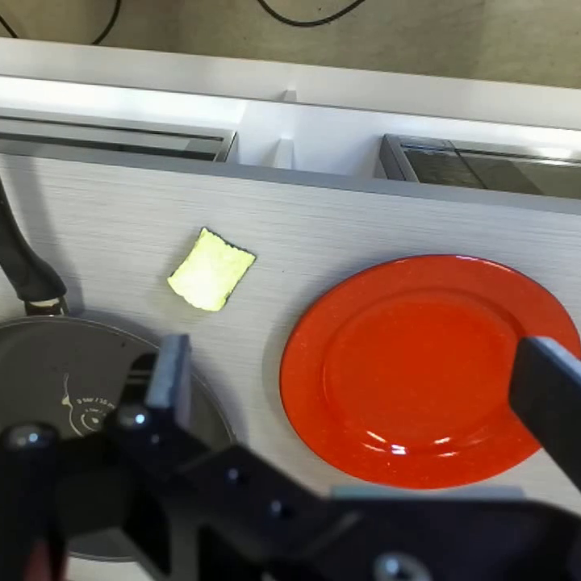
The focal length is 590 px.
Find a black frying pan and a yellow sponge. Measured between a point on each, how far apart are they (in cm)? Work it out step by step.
Black frying pan: pixel (37, 369), depth ≈ 60.4 cm
Yellow sponge: pixel (206, 277), depth ≈ 51.6 cm
Difference in the image plane ≈ 19.9 cm
Depth difference = 60.4 − 51.6 = 8.8 cm
Straight-line distance = √(difference in the image plane² + depth difference²) = √(19.9² + 8.8²) = 21.8 cm
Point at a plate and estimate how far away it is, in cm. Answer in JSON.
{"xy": [399, 353], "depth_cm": 54.4}
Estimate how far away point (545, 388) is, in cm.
14.6
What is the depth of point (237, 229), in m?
0.511
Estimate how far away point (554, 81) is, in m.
1.328
